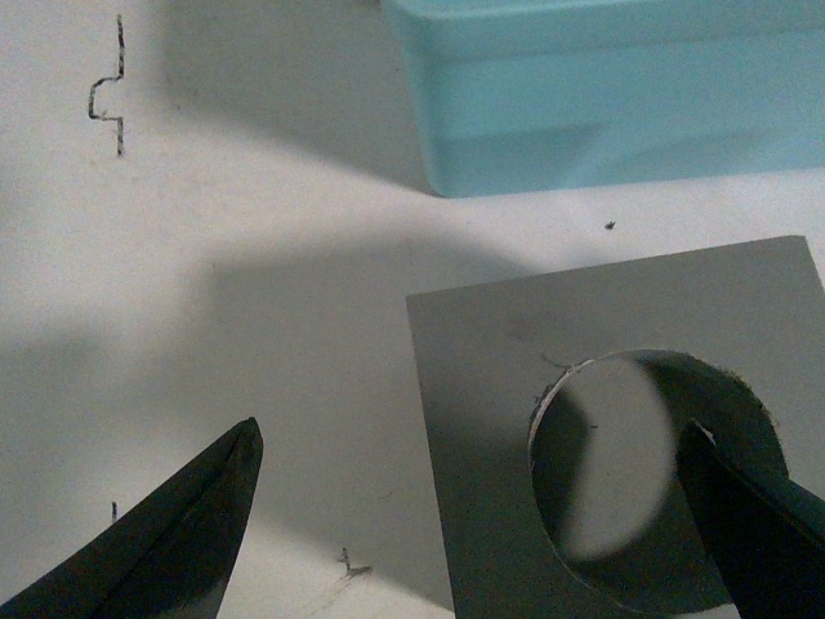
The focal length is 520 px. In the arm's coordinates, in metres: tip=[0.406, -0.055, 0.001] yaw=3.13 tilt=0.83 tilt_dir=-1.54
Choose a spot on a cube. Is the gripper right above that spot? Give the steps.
Cube: at (503, 335)
Spot straight below the gripper: (455, 427)
Error right in the picture ≈ 0.010 m
Error up in the picture ≈ 0.019 m
Picture right, in the arm's axes = (cos(yaw), sin(yaw)) = (cos(3.13), sin(3.13)) = (-1.000, 0.012)
Picture up, in the arm's axes = (-sin(yaw), cos(yaw)) = (-0.012, -1.000)
Move = error right · picture right + error up · picture up = 0.010 · (-1.000, 0.012) + 0.019 · (-0.012, -1.000) = (-0.010, -0.019) m
Goal = tip + move = (0.406, -0.055) + (-0.010, -0.019) = (0.396, -0.074) m
Distance to move = √((-0.010)² + (-0.019)²) = 0.021 m
Lined up (within 0.02 m)? 0.021 ≥ 0.02, so no
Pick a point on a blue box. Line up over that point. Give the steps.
Blue box: at (606, 78)
Spot straight below the gripper: (455, 427)
Error right in the picture ≈ 0.039 m
Error up in the picture ≈ 0.086 m
Picture right, in the arm's axes = (cos(yaw), sin(yaw)) = (cos(3.13), sin(3.13)) = (-1.000, 0.012)
Picture up, in the arm's axes = (-sin(yaw), cos(yaw)) = (-0.012, -1.000)
Move = error right · picture right + error up · picture up = 0.039 · (-1.000, 0.012) + 0.086 · (-0.012, -1.000) = (-0.040, -0.086) m
Goal = tip + move = (0.406, -0.055) + (-0.040, -0.086) = (0.366, -0.141) m
Distance to move = √((-0.040)² + (-0.086)²) = 0.095 m
Lined up before moving (within 0.02 m)? 0.095 ≥ 0.02, so no
